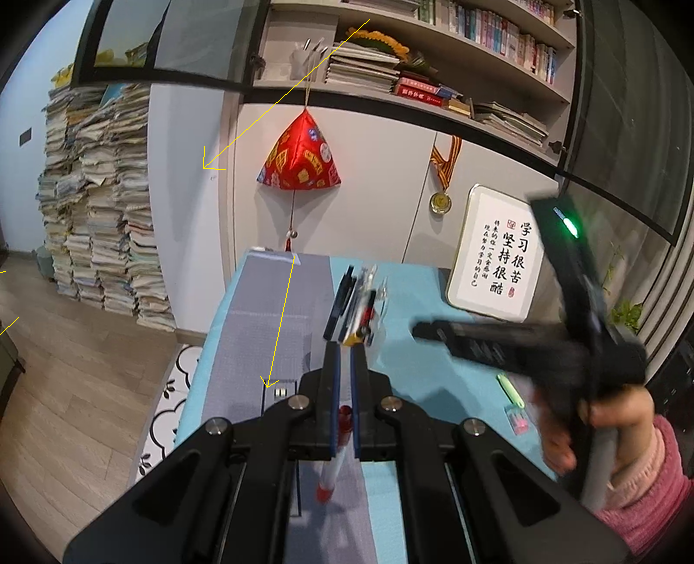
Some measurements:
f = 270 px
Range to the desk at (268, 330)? 14.0 inches
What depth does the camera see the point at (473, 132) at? 24.3 inches
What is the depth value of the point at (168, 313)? 35.1 inches
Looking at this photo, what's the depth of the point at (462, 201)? 28.3 inches
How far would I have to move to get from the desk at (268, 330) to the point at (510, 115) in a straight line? 38.9 inches
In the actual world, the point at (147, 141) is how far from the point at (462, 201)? 36.1 inches
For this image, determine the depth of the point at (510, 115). 26.0 inches
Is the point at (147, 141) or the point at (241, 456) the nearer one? the point at (241, 456)
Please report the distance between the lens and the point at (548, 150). 27.2 inches
